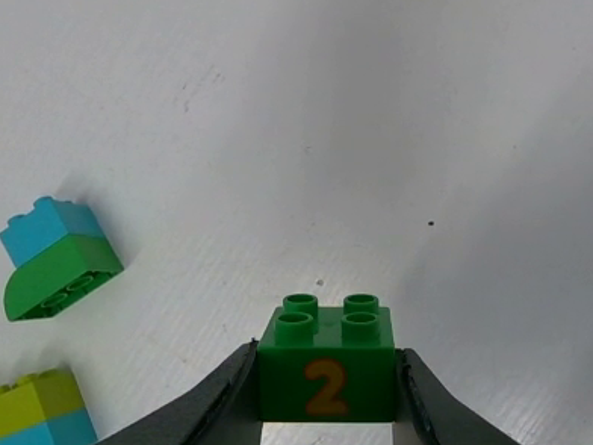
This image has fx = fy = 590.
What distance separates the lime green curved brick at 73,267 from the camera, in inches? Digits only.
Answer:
10.5
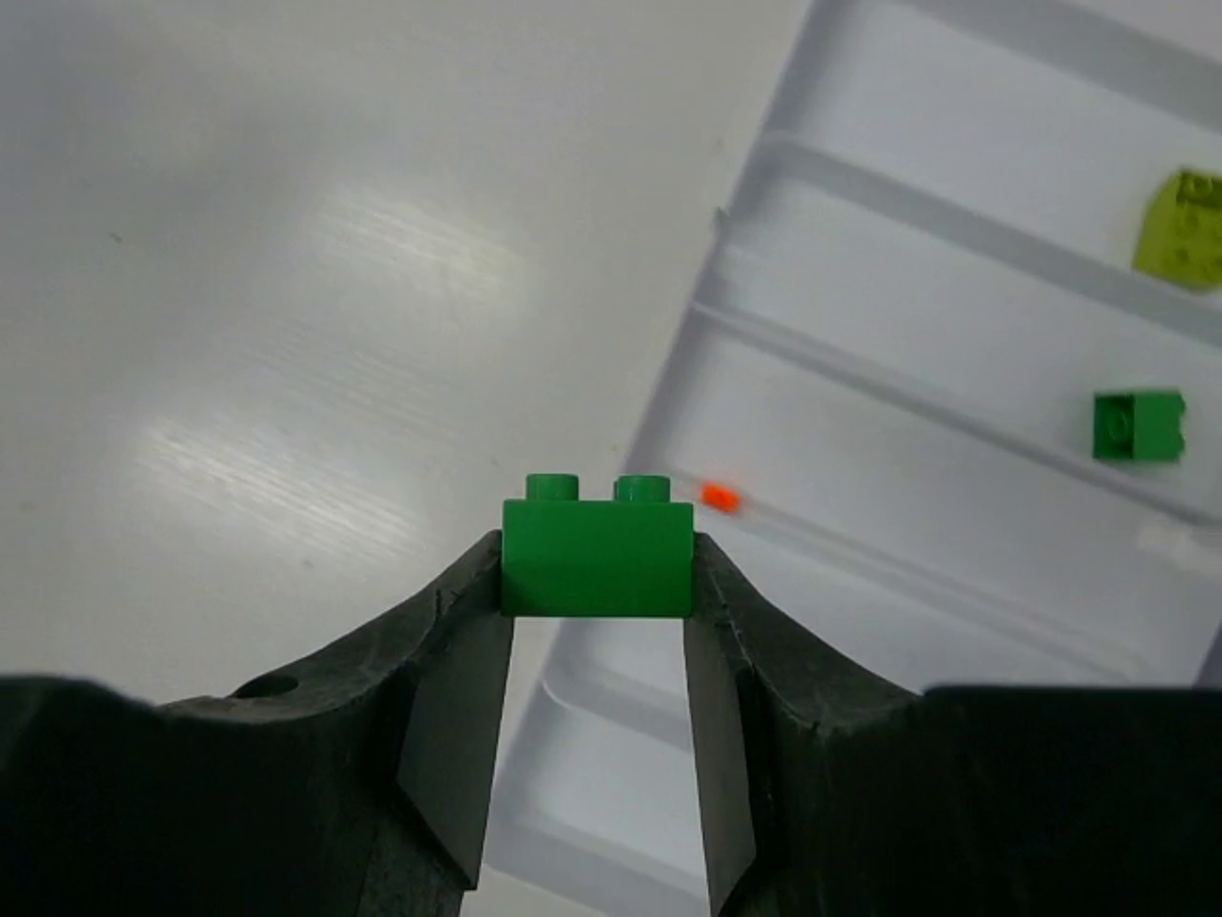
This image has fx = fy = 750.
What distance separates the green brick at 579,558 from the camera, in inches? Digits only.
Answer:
5.2
